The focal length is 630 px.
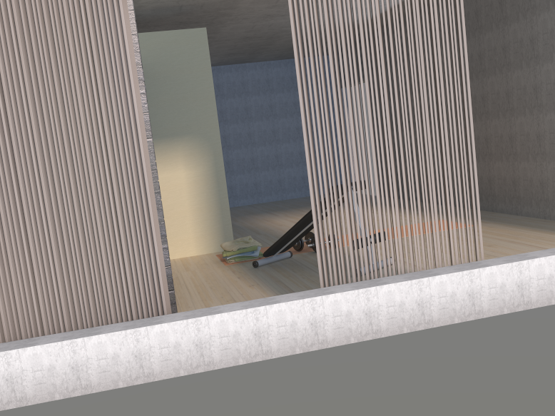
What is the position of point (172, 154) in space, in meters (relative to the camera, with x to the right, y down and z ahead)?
(-1.18, -0.60, 7.06)

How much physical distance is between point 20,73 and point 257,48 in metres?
7.66

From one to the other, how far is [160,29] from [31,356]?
18.8ft

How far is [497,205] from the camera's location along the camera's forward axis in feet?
25.2

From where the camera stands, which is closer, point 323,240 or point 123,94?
point 123,94

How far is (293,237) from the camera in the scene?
5.90 meters

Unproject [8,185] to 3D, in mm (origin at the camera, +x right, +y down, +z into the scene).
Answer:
(-1452, -119, 3388)

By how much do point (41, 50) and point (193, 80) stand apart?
12.3 ft

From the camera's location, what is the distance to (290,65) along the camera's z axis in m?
12.7

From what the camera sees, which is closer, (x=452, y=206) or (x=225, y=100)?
(x=452, y=206)

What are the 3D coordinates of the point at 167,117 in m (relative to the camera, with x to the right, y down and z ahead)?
(-1.22, -1.00, 7.02)

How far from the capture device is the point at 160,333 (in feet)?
11.2

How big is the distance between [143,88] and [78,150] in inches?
29.4

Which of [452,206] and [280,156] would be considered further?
[280,156]

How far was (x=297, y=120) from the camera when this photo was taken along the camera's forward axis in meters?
12.8

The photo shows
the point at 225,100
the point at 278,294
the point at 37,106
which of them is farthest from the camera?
the point at 225,100

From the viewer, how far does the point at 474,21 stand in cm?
765

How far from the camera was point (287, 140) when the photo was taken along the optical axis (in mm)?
12756

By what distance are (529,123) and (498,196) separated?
1.10 metres

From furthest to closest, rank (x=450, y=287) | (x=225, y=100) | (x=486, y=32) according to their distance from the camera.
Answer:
1. (x=225, y=100)
2. (x=486, y=32)
3. (x=450, y=287)

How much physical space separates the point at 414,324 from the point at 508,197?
4218mm

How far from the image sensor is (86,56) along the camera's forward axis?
11.3 ft

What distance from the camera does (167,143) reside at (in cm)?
704
